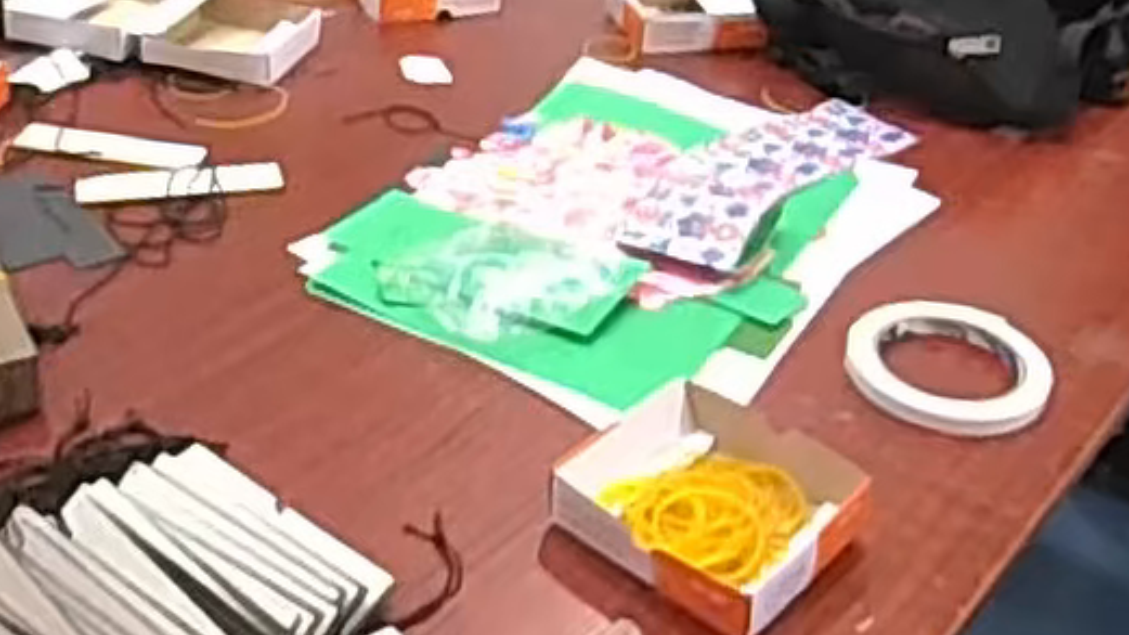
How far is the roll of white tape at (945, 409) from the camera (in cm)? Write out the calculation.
Edge pixels: (845, 335), (1052, 395)
Actual size ~ 11.7 cm
Size in the image = sqrt((1052 - 845)**2 + (395 - 335)**2) = 216 px
Focal length ~ 1440 px
Distance from the camera = focal length * actual size / size in the image = 1440 * 11.7 / 216 = 78.0 cm
